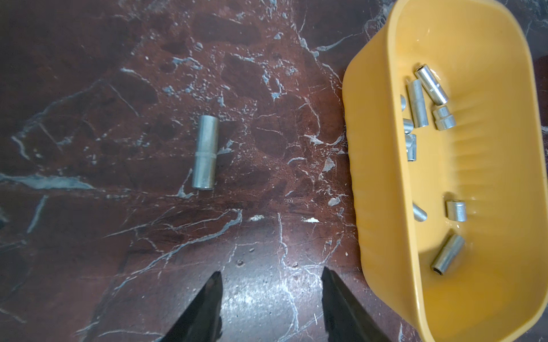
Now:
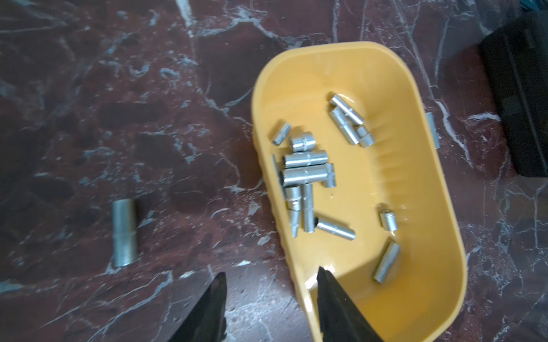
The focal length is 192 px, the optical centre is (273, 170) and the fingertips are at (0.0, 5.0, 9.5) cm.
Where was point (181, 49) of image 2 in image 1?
out of view
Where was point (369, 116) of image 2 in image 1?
[454, 96]
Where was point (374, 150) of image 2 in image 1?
[451, 134]
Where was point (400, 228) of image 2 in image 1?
[468, 220]
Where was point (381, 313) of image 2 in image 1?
[438, 305]
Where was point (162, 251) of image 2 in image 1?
[236, 186]
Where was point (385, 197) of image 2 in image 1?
[453, 186]
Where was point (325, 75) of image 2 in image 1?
[416, 43]
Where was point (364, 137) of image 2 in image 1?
[444, 119]
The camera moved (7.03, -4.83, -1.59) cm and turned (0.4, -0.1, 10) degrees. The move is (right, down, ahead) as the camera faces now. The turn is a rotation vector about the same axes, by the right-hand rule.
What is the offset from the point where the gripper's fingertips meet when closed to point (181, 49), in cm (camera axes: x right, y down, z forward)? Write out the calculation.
In image 1: out of view, so can't triangulate
Estimated depth: about 18.8 cm
Right of the camera: about -9.0 cm
Down from the camera: about -11.1 cm
From the fingertips = (right, down, depth) - fingertips = (-9.0, -11.1, 18.8) - (0.0, 5.0, 9.5) = (-9.0, -16.1, 9.3) cm
Between the fingers? no
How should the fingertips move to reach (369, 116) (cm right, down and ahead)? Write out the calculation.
In image 1: (454, 96)
Lens distortion: small
With the camera's turn undone = (454, 96) rotated by (-0.4, 0.1, -10) degrees = (439, 67)
Disparity in x = 439 - 369 = 70 px
Pixels from centre = 439 - 273 = 166 px
Depth = (focal length * move right - pixels from centre * move ahead) / disparity = (192 * 7.03 - 166 * (-1.59)) / 70 = (1349.76 - (-263.94)) / 70 = 1613.7 / 70 = 23.1 cm
Right of the camera: about 11.6 cm
Down from the camera: about -6.0 cm
From the fingertips = (right, down, depth) - fingertips = (11.6, -6.0, 23.1) - (0.0, 5.0, 9.5) = (11.6, -11.0, 13.6) cm
Between the fingers? no
